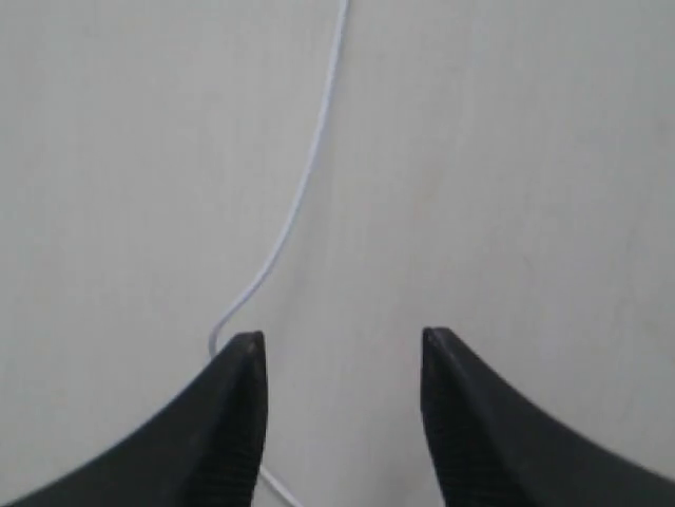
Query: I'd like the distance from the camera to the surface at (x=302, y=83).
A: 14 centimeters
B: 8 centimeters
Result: A: 14 centimeters
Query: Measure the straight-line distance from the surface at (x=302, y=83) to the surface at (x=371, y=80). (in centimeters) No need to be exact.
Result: 2 centimeters
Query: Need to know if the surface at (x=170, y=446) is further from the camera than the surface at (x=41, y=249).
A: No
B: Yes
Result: A: No
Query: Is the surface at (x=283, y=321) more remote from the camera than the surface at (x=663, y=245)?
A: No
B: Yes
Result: B: Yes
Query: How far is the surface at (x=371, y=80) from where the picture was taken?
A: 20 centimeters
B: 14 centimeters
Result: B: 14 centimeters
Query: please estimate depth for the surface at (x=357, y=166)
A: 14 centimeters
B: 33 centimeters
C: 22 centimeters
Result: A: 14 centimeters
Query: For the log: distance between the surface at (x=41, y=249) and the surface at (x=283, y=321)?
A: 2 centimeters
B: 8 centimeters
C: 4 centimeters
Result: B: 8 centimeters
